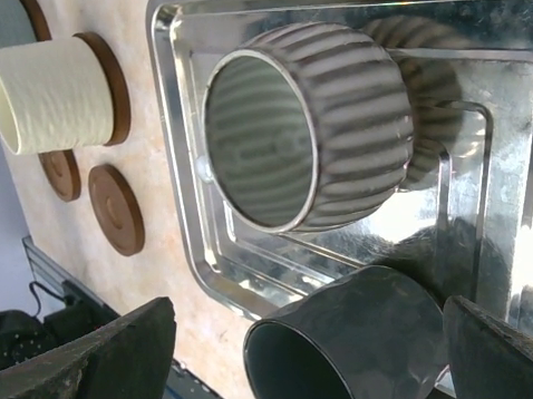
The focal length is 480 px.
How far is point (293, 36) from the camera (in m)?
0.21
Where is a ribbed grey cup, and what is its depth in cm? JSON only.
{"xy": [306, 106], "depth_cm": 19.0}
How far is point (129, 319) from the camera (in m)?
0.12
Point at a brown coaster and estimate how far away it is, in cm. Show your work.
Pixel: (115, 206)
Endpoints: (99, 166), (134, 253)
Apparent size = sqrt((134 - 99)**2 + (253 - 166)**2) = 94 px
True size ~ 10.5 cm
Depth = focal length * true size / apparent size = 480 * 10.5 / 94 = 53.6 cm
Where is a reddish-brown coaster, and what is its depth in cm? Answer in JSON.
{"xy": [93, 39], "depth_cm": 44.7}
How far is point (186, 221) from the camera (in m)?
0.44
